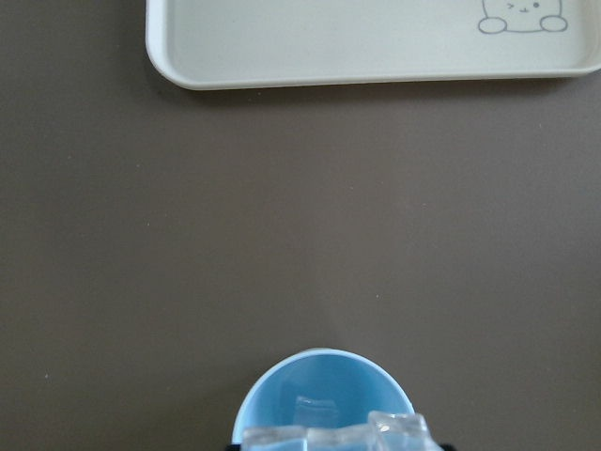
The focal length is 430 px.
> How far from the camera would you say point (x=98, y=291) is?
a. 266 millimetres
b. 509 millimetres
a. 266 millimetres
> How far from the camera would you say point (x=204, y=234) is?
a. 62 millimetres
b. 165 millimetres
c. 270 millimetres
d. 101 millimetres
c. 270 millimetres
> How far from the camera would you say point (x=156, y=381) is?
a. 385 millimetres
b. 576 millimetres
c. 257 millimetres
d. 172 millimetres
c. 257 millimetres
> How far from the camera would you say point (x=494, y=89) is?
a. 610 millimetres
b. 1319 millimetres
c. 282 millimetres
d. 2850 millimetres
c. 282 millimetres
> How far from the camera would you say point (x=318, y=190) is?
a. 176 millimetres
b. 274 millimetres
c. 113 millimetres
b. 274 millimetres
